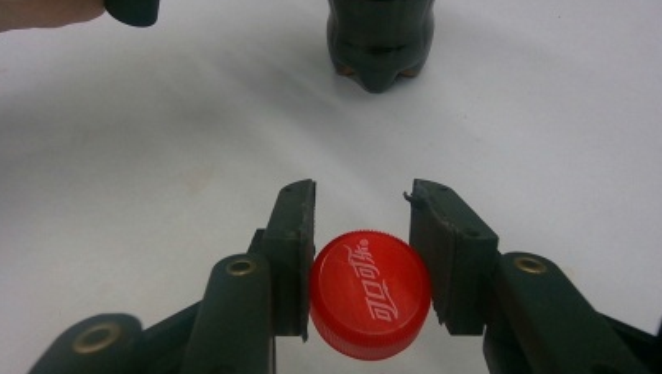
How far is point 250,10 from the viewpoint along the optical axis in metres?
0.274

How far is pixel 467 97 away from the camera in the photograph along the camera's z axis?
0.211 metres

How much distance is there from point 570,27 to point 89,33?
350 mm

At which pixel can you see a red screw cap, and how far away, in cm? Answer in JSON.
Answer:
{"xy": [370, 292], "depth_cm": 7.0}

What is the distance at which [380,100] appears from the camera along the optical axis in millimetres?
215

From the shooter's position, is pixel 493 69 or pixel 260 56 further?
pixel 260 56

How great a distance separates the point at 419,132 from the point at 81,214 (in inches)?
7.56

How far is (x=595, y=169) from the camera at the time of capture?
0.179 meters

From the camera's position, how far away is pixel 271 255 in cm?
6.8

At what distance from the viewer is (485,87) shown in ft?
0.700

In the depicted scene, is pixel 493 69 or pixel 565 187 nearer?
pixel 565 187

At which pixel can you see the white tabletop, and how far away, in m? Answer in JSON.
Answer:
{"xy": [148, 156], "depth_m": 0.210}

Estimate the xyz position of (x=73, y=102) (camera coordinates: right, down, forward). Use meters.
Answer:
(-0.174, -0.057, 0.240)

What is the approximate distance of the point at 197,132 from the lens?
0.216 metres

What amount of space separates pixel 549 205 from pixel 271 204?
0.137 meters

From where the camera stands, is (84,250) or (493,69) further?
(493,69)

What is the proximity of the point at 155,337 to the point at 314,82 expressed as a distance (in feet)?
0.633

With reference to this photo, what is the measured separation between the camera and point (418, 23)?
18.0 cm

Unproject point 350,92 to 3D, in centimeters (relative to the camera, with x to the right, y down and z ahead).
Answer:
(1.2, -5.8, 22.1)
